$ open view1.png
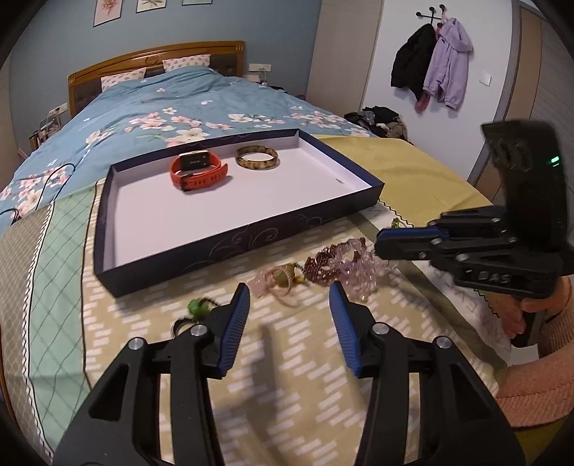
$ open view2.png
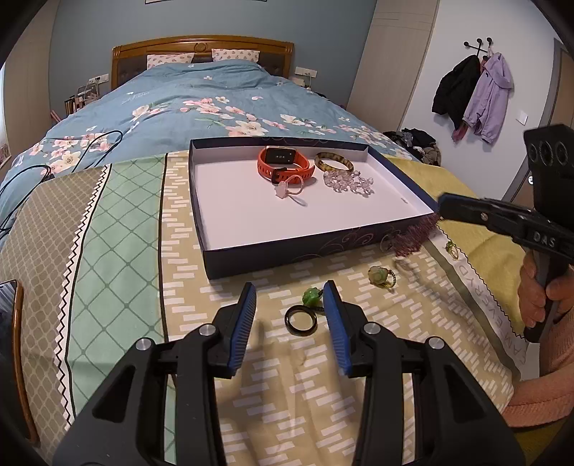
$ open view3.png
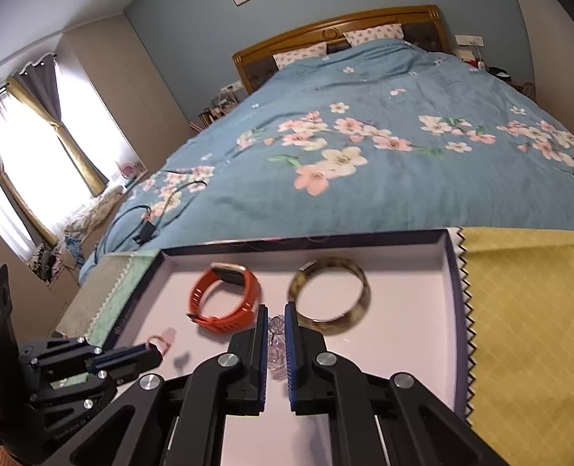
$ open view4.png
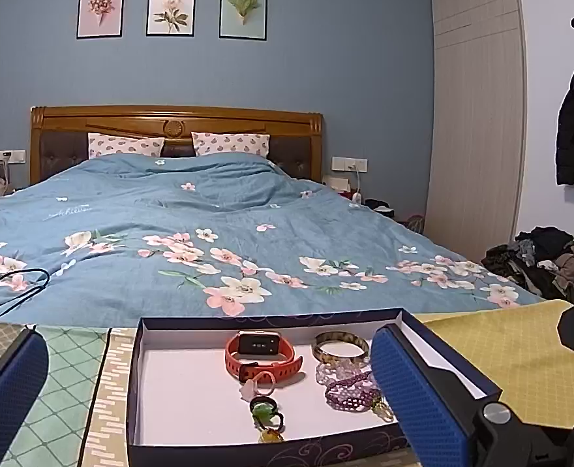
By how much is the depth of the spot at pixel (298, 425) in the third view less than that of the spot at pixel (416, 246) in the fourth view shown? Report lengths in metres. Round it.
1.11 m
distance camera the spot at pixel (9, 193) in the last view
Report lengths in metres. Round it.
About 2.09 m
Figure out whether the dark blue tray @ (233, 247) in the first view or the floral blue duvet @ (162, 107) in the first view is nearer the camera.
The dark blue tray
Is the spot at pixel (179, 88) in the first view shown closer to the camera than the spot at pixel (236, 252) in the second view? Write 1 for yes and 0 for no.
0
